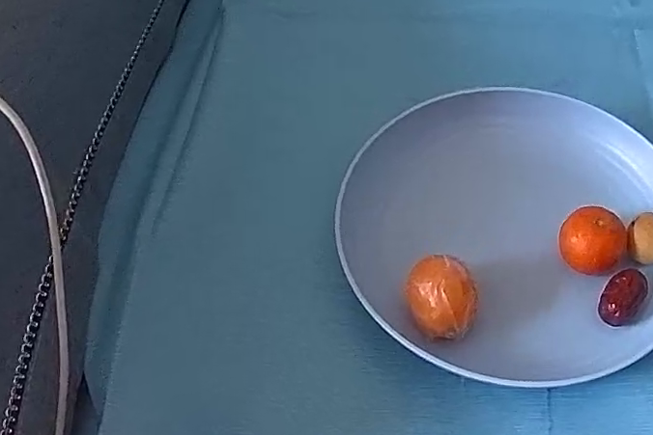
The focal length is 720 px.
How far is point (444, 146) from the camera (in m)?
0.415
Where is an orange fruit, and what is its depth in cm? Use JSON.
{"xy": [590, 240], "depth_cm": 35.6}
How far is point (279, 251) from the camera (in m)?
0.385
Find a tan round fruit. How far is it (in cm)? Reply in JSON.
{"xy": [649, 231], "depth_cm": 36.1}
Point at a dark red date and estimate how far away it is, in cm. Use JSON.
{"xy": [622, 296], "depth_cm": 34.7}
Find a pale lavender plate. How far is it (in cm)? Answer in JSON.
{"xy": [472, 175], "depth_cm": 40.7}
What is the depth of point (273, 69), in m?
0.467
